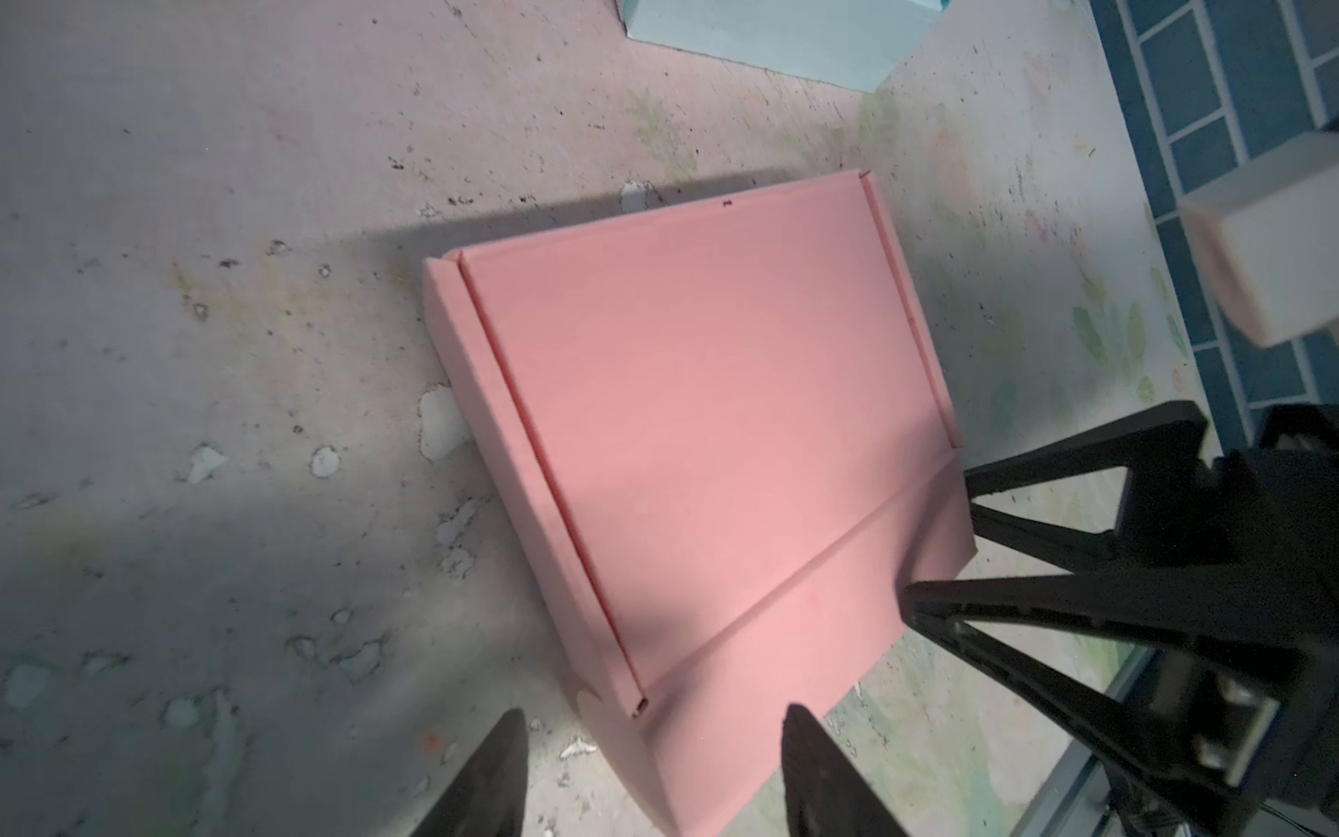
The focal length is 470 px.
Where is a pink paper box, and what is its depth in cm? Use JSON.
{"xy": [690, 361], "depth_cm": 12.7}
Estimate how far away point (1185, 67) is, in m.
0.439
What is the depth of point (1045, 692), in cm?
13.4
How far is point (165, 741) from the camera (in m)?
0.102
